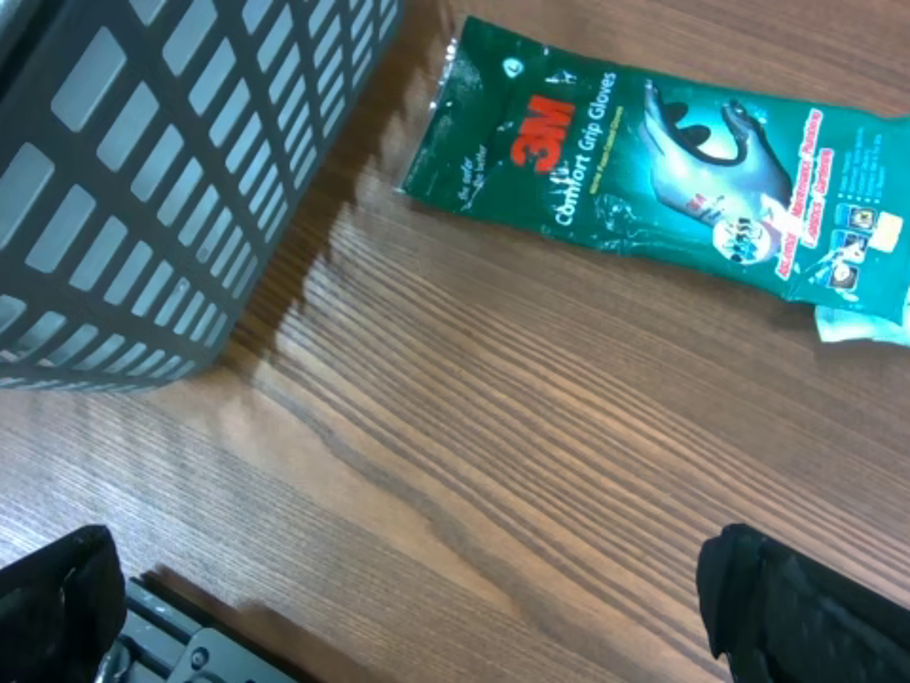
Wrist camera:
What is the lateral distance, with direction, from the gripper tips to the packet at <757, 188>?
20.4cm to the right
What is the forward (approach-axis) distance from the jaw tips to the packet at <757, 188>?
30.4cm
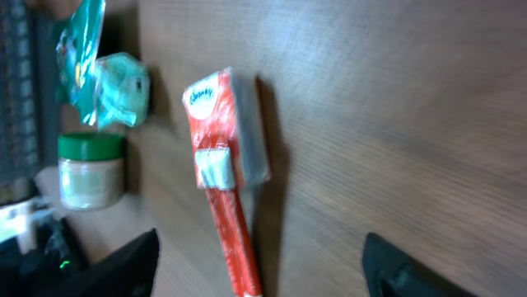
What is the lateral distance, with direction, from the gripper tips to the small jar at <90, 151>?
18.8cm to the left
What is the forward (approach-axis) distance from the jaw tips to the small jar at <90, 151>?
19.0cm
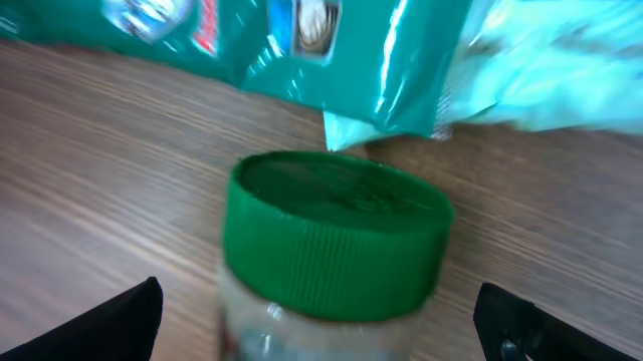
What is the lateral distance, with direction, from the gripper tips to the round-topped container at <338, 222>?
0.5cm to the right
